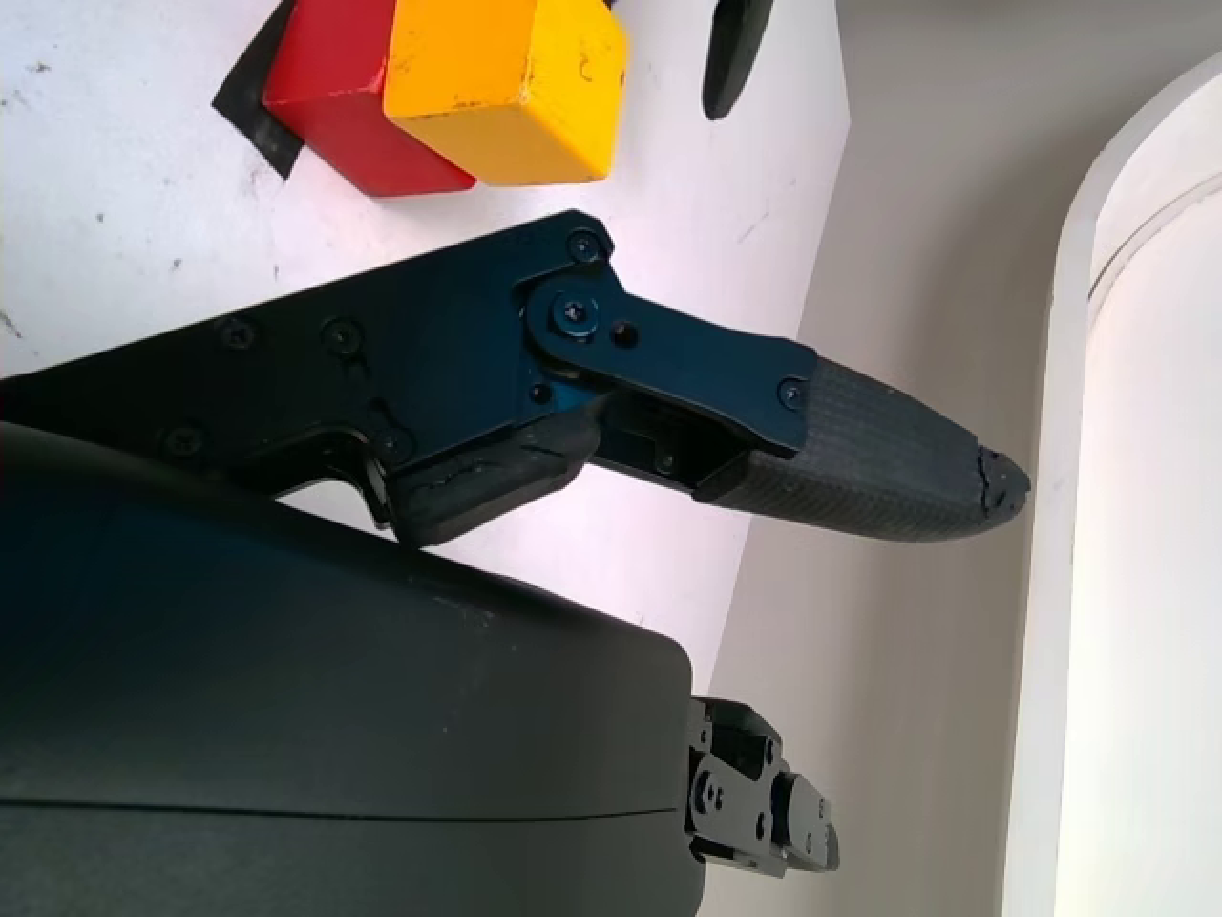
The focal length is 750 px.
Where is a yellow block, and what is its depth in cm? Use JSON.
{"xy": [503, 85], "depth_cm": 19.1}
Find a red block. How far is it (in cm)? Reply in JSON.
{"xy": [329, 71], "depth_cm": 21.3}
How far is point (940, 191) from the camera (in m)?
1.10
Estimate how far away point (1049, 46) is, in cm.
113.6
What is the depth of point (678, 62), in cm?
49.5
